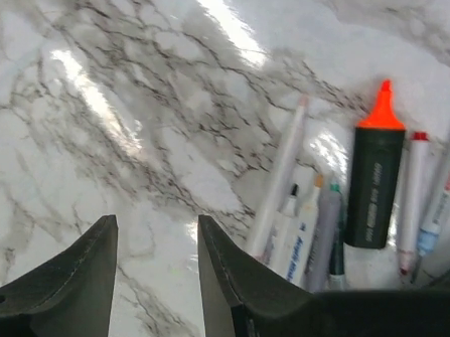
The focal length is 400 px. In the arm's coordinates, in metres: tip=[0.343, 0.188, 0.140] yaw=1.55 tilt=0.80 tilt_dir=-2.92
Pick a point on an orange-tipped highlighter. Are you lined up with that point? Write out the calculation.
Orange-tipped highlighter: at (379, 138)
Where the gripper would land if lowered straight down: (207, 183)
Offset right in the picture ≈ 0.101 m
Offset up in the picture ≈ 0.030 m
Picture right, in the arm's axes = (cos(yaw), sin(yaw)) = (cos(1.55), sin(1.55)) = (0.021, 1.000)
Picture up, in the arm's axes = (-sin(yaw), cos(yaw)) = (-1.000, 0.021)
Move = offset right × picture right + offset up × picture up = 0.101 × (0.021, 1.000) + 0.030 × (-1.000, 0.021) = (-0.028, 0.102) m
Target = tip + move = (0.343, 0.188) + (-0.028, 0.102) = (0.315, 0.290) m
Distance to move = √((-0.028)² + 0.102²) = 0.106 m
Lined up (within 0.02 m)? 0.106 ≥ 0.02, so no
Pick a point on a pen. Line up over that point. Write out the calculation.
Pen: at (294, 133)
Where the gripper would land if lowered straight down: (207, 183)
Offset right in the picture ≈ 0.055 m
Offset up in the picture ≈ 0.033 m
Picture right, in the arm's axes = (cos(yaw), sin(yaw)) = (cos(1.55), sin(1.55)) = (0.021, 1.000)
Picture up, in the arm's axes = (-sin(yaw), cos(yaw)) = (-1.000, 0.021)
Move = offset right × picture right + offset up × picture up = 0.055 × (0.021, 1.000) + 0.033 × (-1.000, 0.021) = (-0.032, 0.056) m
Target = tip + move = (0.343, 0.188) + (-0.032, 0.056) = (0.311, 0.244) m
Distance to move = √((-0.032)² + 0.056²) = 0.064 m
Already lined up (within 0.02 m)? 0.064 ≥ 0.02, so no
